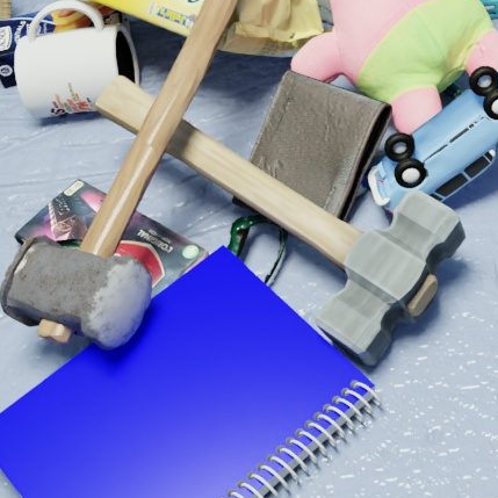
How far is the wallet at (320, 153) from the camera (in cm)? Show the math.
Edges: (356, 91), (309, 200)
Physical size ≈ 9.4 cm
Apparent size = √((356 - 309)² + (200 - 91)²) = 119 px
Focal length ≈ 1070 px
Distance = focal length × physical size / apparent size = 1070 × 9.4 / 119 = 84.5 cm
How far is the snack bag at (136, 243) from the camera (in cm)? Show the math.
Edges: (40, 208), (195, 264)
Physical size ≈ 12.9 cm
Apparent size = √((195 - 40)² + (264 - 208)²) = 165 px
Distance = focal length × physical size / apparent size = 1070 × 12.9 / 165 = 83.7 cm
